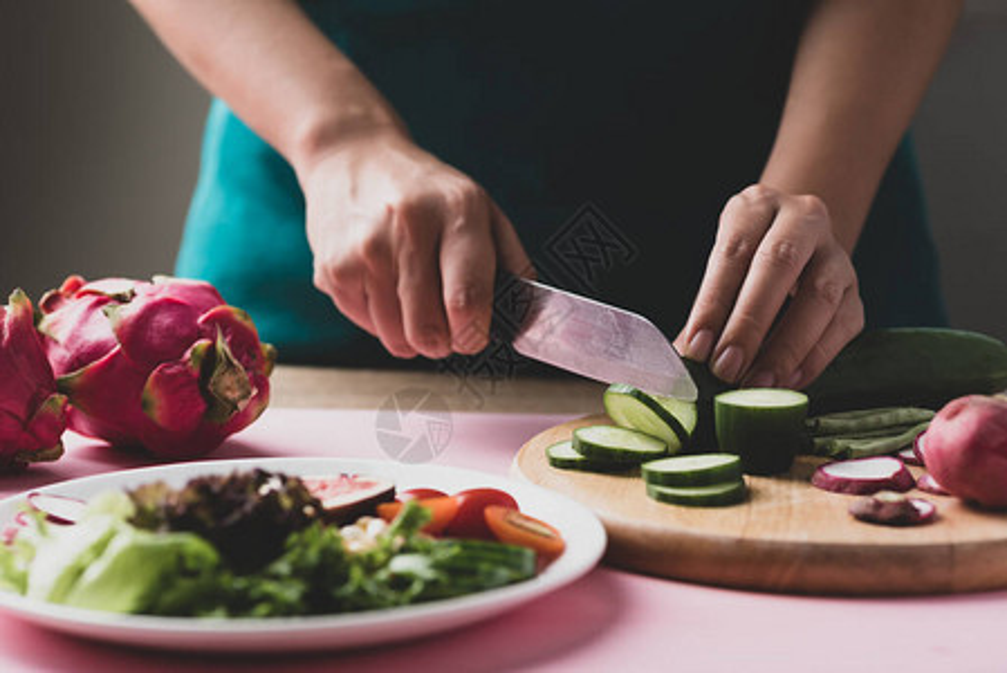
I'd like the distance from the camera to the kitchen knife. Report lengths in millimeters. ~855 millimetres
Taking the sliced tomato seen at (433, 505) as the reference, how far behind it is the spot at (315, 45) in depth in millimeters? ~311 millimetres
Give me the range from the camera to the whole cucumber seen at (884, 373). Report lengths in millimeters. ~921 millimetres
What's the distance to the dragon fruit seen at (155, 362) from the camera position in millimeters? ~834 millimetres
please estimate depth for the cucumber slice seen at (694, 469)
Report lengths in millimeters. ~755 millimetres
What depth would a depth sensor at the camera report for the spot at (981, 452) in millimeters? ~736 millimetres
Depth to the spot at (703, 400), please. Report lengths in millimeters. ~844 millimetres
What's the z-distance of the spot at (617, 555) from the camera in millimeters? ~736 millimetres
